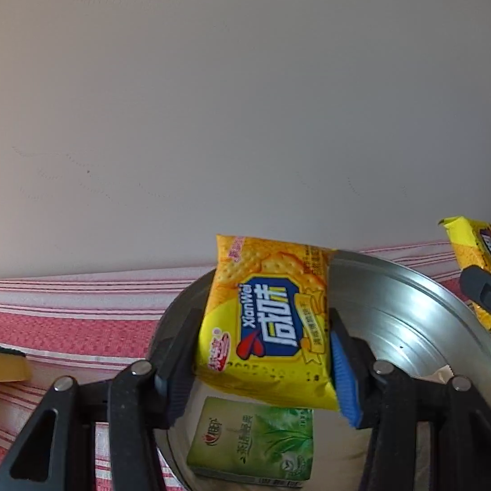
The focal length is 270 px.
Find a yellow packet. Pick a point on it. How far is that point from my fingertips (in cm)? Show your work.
Where the fingertips would meet: pixel (261, 316), depth ≈ 13.1 cm
Yellow packet: pixel (264, 340), depth ≈ 8.3 cm
Forward = object depth − fingertip depth = 8.3 − 13.1 = -4.8 cm
Right of the fingertips ≈ 0.1 cm
Down from the fingertips ≈ -0.5 cm
Straight-line distance = √(forward² + right² + down²) = √((-4.8)² + 0.1² + (-0.5)²) = 4.8 cm
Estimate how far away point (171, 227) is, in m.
0.328
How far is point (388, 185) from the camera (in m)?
0.370
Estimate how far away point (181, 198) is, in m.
0.314
